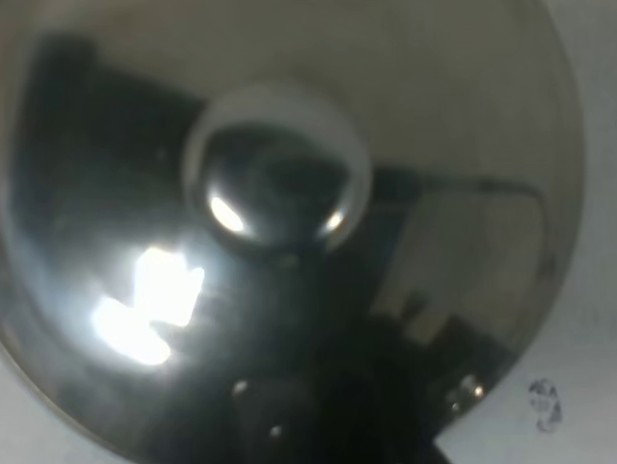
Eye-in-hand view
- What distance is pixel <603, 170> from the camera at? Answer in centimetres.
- Around 18.8 centimetres.
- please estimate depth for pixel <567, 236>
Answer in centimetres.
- That's 18.6 centimetres.
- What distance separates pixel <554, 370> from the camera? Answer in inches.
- 7.4 inches or so.
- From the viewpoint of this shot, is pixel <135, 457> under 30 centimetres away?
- yes
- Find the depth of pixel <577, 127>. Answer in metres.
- Pixel <577, 127> sits about 0.186 metres away.
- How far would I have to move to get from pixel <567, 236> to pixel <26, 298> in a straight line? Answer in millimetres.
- ~118 millimetres
